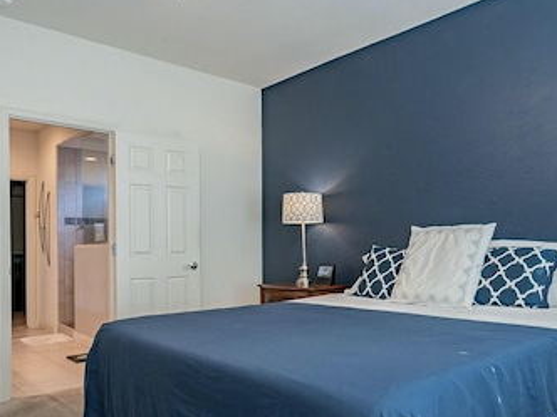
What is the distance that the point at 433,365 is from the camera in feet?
4.62

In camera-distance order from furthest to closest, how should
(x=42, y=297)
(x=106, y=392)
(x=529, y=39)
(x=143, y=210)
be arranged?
(x=42, y=297) > (x=143, y=210) > (x=529, y=39) > (x=106, y=392)

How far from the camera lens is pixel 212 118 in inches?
196

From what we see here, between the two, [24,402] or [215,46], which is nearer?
[24,402]

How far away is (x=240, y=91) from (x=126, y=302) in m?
2.37

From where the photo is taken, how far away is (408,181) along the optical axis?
12.4 ft

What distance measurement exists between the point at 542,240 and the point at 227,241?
118 inches

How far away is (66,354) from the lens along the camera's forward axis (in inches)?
202

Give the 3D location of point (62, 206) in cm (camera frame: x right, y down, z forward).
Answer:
(-265, 2, 663)

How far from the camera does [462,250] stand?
2.86 metres

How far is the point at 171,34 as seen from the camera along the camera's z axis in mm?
4070

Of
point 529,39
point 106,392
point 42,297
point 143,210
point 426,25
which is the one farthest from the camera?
point 42,297

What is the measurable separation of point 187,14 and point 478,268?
2.66m

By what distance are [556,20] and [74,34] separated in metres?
3.46

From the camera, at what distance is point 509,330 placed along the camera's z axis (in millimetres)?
1931

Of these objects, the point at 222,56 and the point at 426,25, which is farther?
the point at 222,56

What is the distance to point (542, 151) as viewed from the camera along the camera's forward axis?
9.67 feet

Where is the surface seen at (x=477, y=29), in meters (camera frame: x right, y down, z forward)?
(1.38, -1.23, 3.35)

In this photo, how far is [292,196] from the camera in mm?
4347

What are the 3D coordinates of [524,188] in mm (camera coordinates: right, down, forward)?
(1597, -131, 3023)

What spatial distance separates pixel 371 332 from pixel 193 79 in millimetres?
3506

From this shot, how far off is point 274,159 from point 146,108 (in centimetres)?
129

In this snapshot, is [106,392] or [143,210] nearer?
[106,392]
